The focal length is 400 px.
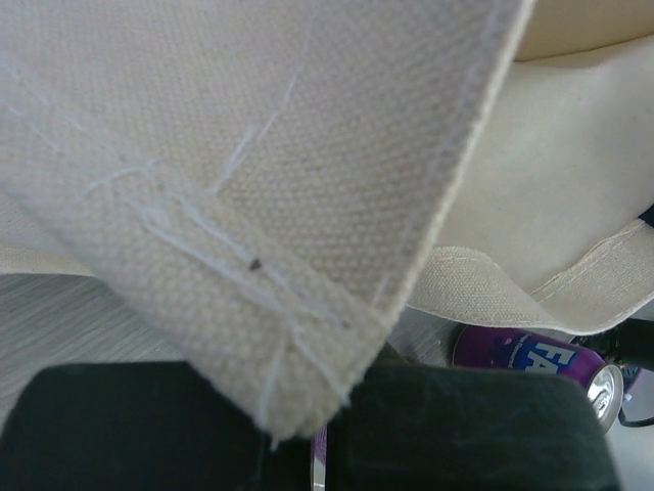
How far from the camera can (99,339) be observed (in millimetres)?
214

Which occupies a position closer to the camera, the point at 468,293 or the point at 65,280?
the point at 468,293

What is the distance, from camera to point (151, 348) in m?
0.228

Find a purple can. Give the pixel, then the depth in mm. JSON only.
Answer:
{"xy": [542, 362], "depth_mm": 289}

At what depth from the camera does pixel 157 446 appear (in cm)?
3.1

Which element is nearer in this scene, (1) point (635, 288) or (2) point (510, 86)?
(1) point (635, 288)

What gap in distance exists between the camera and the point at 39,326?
20.0cm

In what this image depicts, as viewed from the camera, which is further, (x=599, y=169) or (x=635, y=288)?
(x=599, y=169)

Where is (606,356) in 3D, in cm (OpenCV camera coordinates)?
(34.5, 13.5, 48.9)

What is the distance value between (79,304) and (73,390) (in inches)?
8.09

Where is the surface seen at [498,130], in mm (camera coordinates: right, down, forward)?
(86, -58, 199)

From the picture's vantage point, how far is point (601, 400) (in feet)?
0.901

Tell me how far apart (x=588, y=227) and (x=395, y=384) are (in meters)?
0.185

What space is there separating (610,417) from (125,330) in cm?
33.2

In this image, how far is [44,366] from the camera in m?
0.204

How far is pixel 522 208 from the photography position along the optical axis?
0.609 ft

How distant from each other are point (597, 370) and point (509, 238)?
0.164 metres

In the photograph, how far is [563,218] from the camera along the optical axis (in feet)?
0.600
